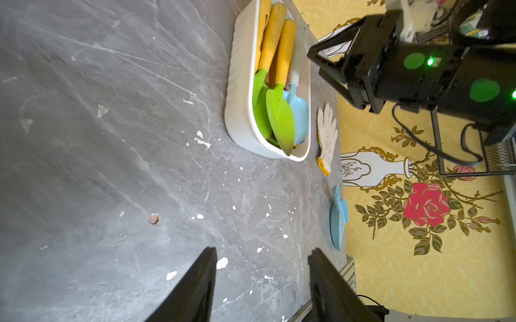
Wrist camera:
Q1. What's the remaining forward stroke to the yellow handle located at (285, 47) (inches)? No need to be exact.
A1. 11

Q2. Determine whether the yellow handle located at (285, 47) is positioned to the right of the gripper in the frame. Yes or no?
A2. Yes

Q3. Going by the picture from the wrist, should the gripper shift up or shift down to point at the yellow handle located at (285, 47)?
A3. up

